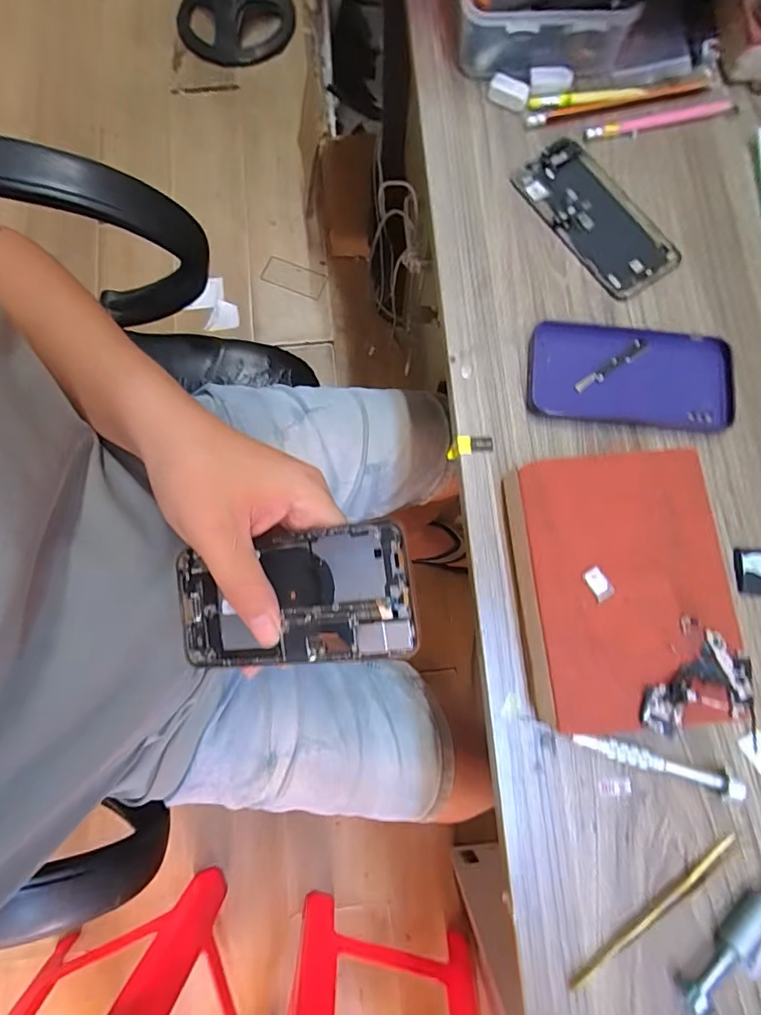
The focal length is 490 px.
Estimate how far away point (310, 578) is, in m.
0.262
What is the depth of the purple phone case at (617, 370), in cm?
35.2
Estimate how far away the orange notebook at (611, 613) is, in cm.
30.4
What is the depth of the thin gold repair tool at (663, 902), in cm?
28.5
